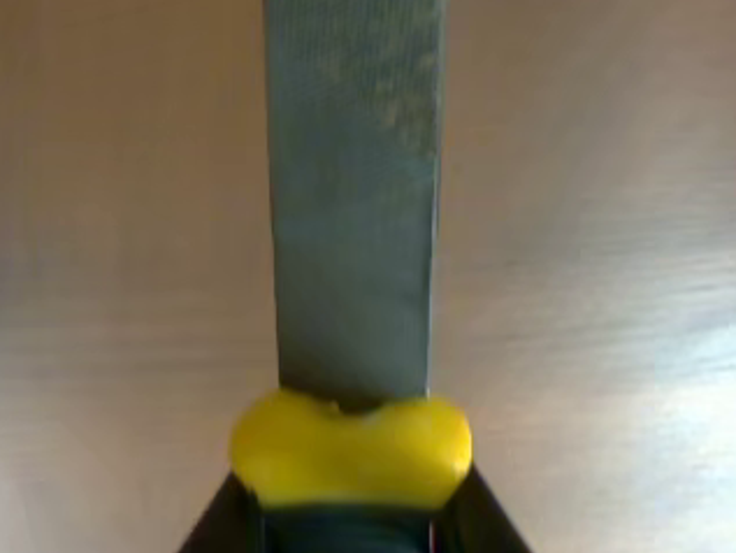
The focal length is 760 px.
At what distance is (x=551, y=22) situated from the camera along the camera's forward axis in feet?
0.55

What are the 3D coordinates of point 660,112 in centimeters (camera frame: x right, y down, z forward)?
(7.0, -3.9, 17.8)

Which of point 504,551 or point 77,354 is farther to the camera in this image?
point 77,354

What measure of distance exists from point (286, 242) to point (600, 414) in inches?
6.03

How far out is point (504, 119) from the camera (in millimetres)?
173

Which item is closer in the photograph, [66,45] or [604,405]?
[66,45]

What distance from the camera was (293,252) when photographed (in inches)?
3.02

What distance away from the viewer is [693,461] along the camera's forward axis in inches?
8.52

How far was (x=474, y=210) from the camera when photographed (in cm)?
18.0

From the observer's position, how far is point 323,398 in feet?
0.27

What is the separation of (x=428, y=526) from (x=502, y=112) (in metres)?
0.12

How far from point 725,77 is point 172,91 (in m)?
0.13

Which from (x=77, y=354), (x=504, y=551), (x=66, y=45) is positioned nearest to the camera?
(x=504, y=551)

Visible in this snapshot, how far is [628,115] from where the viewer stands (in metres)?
0.18

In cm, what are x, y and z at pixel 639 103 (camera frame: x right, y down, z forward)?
(6.4, -4.1, 17.6)

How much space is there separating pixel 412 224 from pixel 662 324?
0.14 meters

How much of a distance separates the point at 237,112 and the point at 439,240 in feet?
0.18

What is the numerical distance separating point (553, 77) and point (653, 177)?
37 millimetres

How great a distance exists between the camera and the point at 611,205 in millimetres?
185

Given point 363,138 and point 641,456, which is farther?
point 641,456

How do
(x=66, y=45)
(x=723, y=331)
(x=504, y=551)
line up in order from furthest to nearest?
1. (x=723, y=331)
2. (x=66, y=45)
3. (x=504, y=551)

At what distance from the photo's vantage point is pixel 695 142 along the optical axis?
182 mm

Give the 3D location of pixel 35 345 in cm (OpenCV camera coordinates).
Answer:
(-7.8, 1.6, 17.7)
